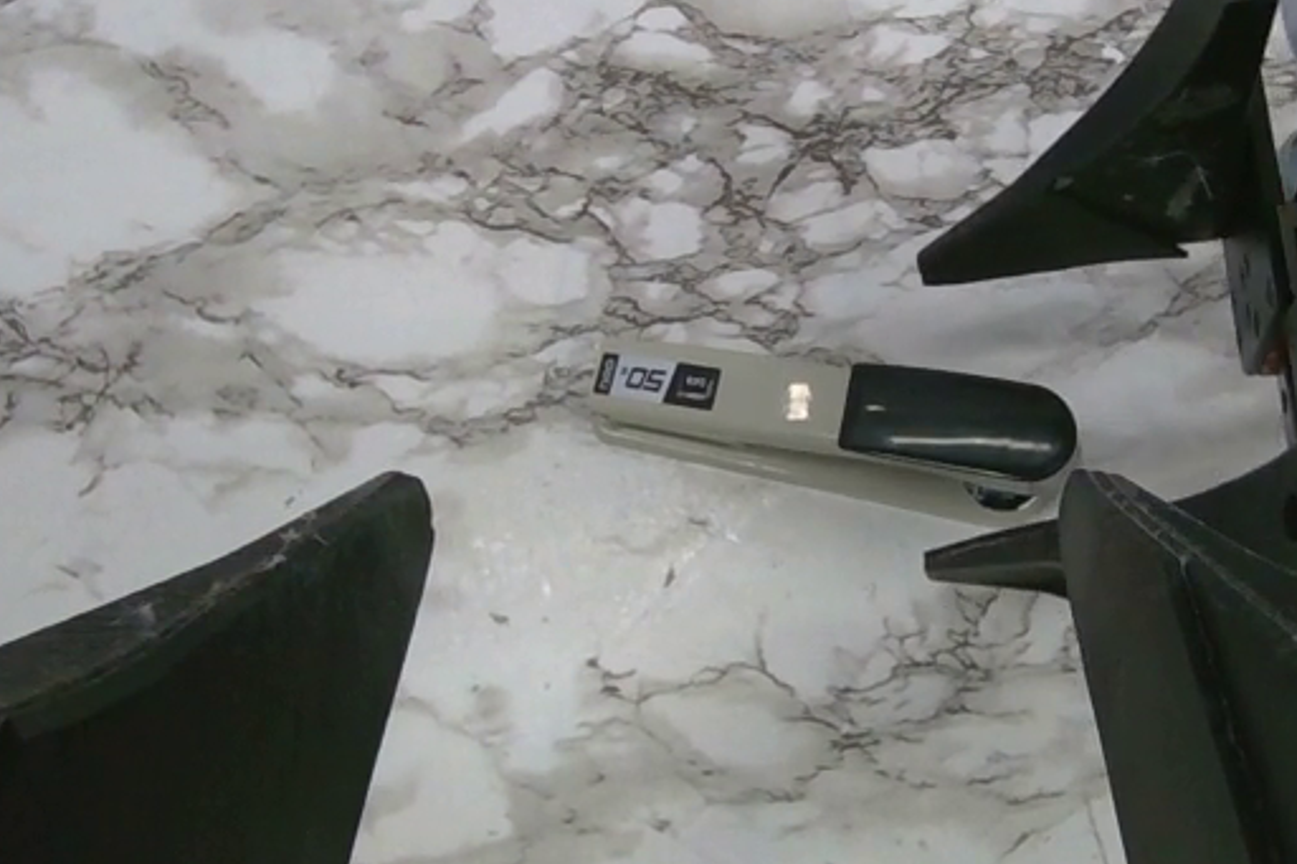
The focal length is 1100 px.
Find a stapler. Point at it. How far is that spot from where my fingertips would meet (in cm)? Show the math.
Where the fingertips would meet: at (749, 496), depth ≈ 14.9 cm
Stapler: at (946, 444), depth ≈ 29.8 cm
Ahead = object depth - fingertip depth = 29.8 - 14.9 = 14.9 cm
Right of the fingertips ≈ 4.6 cm
Down from the fingertips ≈ 0.5 cm
Total distance = √(ahead² + right² + down²) = √(14.9² + 4.6² + 0.5²) = 15.6 cm
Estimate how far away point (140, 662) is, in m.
0.08
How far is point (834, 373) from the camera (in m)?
0.31
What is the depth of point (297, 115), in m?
0.39
